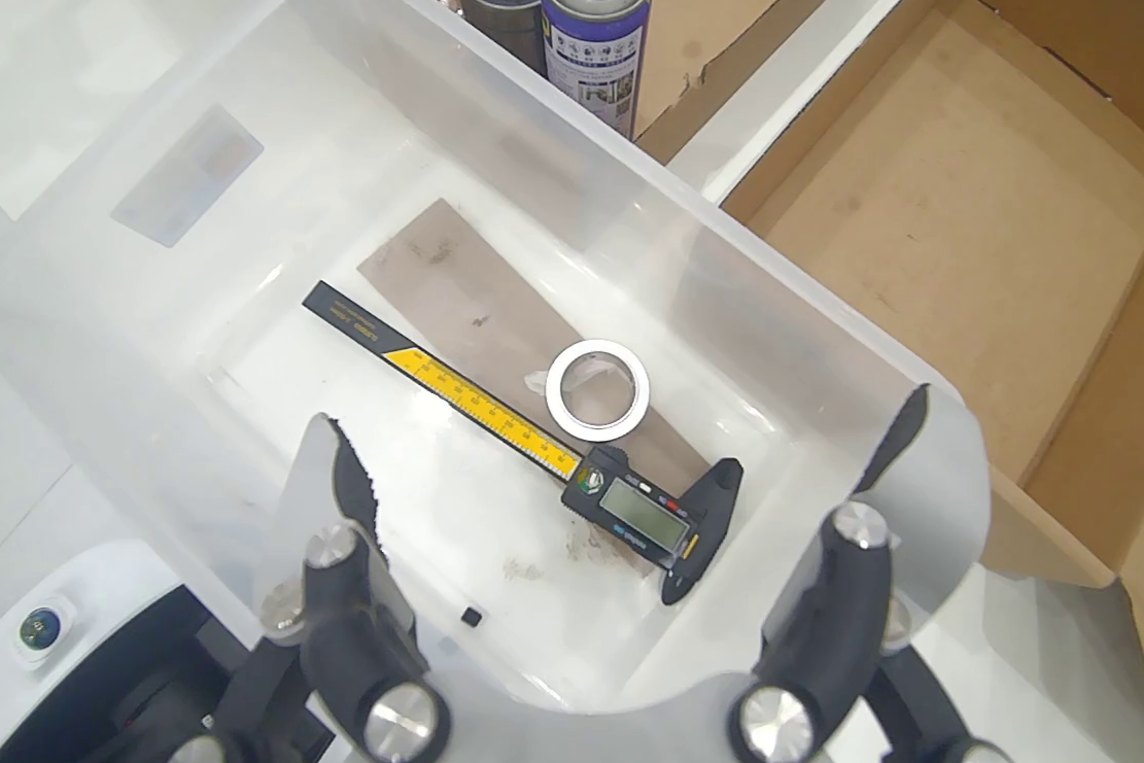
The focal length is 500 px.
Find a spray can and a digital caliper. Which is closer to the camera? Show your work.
Spray can: at (594, 37), depth ≈ 18.8 cm
Digital caliper: at (520, 427), depth ≈ 23.4 cm
Depths: 18.8 < 23.4
Closer to the camera: spray can
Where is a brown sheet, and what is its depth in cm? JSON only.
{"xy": [458, 283], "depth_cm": 25.4}
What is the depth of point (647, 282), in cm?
23.1
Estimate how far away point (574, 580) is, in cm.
23.0
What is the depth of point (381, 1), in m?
0.18
